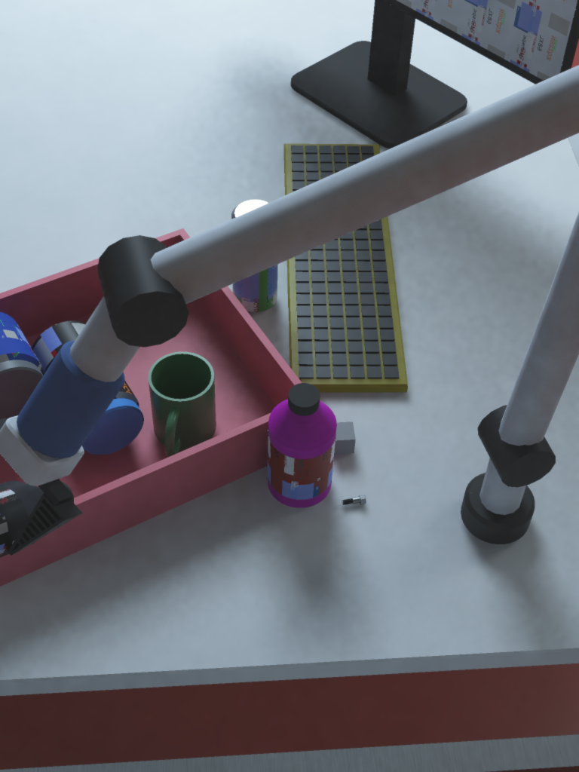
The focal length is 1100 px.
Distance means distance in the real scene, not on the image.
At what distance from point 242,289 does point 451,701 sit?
0.89 m

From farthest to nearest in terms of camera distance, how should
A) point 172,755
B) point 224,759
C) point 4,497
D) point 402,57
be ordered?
point 172,755 > point 402,57 > point 4,497 > point 224,759

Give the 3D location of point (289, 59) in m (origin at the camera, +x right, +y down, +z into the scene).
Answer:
(0.001, -0.490, 1.651)

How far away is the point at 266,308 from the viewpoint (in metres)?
1.30

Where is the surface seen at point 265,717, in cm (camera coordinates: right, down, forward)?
(-3.9, 53.8, 178.6)

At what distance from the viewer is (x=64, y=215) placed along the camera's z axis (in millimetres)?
1409

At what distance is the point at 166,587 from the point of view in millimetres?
1062

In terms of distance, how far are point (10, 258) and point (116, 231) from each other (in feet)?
0.45

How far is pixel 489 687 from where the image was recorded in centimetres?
183.0

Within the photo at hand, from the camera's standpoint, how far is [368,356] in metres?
1.24

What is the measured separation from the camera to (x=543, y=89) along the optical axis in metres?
0.72

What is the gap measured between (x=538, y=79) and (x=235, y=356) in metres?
0.51

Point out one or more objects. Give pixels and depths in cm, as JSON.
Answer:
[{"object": "bolt", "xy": [355, 500], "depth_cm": 112.5}, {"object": "block", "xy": [344, 438], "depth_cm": 115.5}]

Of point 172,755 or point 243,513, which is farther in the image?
point 172,755

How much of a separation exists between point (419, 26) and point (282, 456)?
0.93 meters

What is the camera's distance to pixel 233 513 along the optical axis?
1120 millimetres

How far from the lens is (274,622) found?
1.04 m

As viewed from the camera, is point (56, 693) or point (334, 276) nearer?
point (334, 276)
